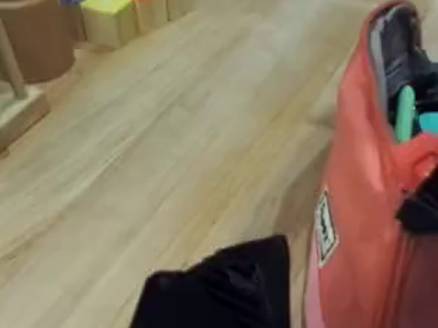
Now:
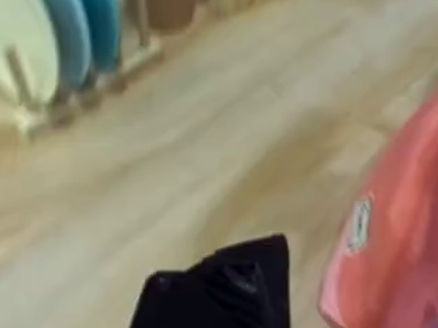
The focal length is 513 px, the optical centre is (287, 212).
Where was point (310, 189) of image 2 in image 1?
[265, 202]
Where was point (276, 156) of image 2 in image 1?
[214, 178]
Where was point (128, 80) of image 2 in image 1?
[9, 138]
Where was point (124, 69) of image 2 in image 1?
[0, 124]
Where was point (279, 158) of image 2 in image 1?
[218, 179]
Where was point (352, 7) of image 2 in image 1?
[247, 15]
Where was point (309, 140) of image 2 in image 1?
[245, 151]
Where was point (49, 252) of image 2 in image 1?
out of view
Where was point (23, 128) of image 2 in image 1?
out of view
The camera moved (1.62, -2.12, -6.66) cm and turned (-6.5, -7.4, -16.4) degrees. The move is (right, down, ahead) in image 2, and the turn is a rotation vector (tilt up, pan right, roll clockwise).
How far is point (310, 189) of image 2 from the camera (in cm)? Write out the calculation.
Match in image 1: (265, 202)
Lens distortion: small
Without the rotation = (265, 202) rotated by (6.5, 7.4, 16.4) degrees = (343, 148)
Disparity in y = 148 − 189 = -41 px
Pixels from centre = 148 − 212 = -64 px
Depth = (focal length × move down − pixels from centre × move ahead) / disparity = (513 × (-2.12) − (-64) × (-6.66)) / (-41) = (-1087.56 − 426.24) / (-41) = -1513.8 / (-41) = 36.9 cm
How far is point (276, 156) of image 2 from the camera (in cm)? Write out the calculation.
Match in image 1: (214, 178)
Lens distortion: small
Without the rotation = (214, 178) rotated by (6.5, 7.4, 16.4) degrees = (300, 110)
Disparity in y = 110 − 156 = -46 px
Pixels from centre = 110 − 212 = -102 px
Depth = (focal length × move down − pixels from centre × move ahead) / disparity = (513 × (-2.12) − (-102) × (-6.66)) / (-46) = (-1087.56 − 679.32) / (-46) = -1766.88 / (-46) = 38.4 cm
